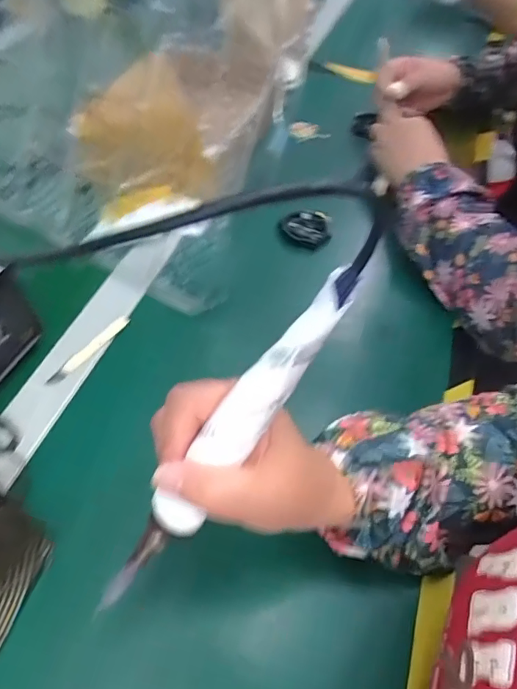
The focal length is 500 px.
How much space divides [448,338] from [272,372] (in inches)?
12.46

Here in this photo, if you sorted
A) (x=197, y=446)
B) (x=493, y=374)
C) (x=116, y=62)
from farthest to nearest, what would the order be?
(x=116, y=62)
(x=493, y=374)
(x=197, y=446)

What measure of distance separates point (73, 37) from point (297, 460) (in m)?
0.508

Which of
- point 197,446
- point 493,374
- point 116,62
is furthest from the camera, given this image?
point 116,62

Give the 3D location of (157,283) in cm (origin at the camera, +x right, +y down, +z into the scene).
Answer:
(-9.5, -5.7, 47.1)

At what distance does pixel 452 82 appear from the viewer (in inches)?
30.41

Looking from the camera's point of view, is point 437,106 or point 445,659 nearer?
point 445,659

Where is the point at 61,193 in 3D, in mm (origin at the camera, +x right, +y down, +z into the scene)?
(-192, -147, 487)

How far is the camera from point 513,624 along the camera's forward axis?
0.216 meters

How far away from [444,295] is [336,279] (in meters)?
0.305

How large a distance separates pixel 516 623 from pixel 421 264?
0.346m

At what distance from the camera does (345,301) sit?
0.699 feet

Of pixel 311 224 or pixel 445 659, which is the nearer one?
pixel 445 659

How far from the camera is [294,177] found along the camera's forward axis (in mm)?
781

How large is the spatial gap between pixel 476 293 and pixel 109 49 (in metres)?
0.443

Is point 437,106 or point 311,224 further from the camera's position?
point 437,106

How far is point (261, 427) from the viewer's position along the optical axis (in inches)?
8.95

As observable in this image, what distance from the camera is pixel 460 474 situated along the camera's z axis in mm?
300

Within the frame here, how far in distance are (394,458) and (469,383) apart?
0.604 ft

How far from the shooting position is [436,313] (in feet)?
1.591

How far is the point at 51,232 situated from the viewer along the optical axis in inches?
19.70

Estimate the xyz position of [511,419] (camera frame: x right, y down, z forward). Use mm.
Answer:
(165, 49, 327)

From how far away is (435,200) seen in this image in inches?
20.12
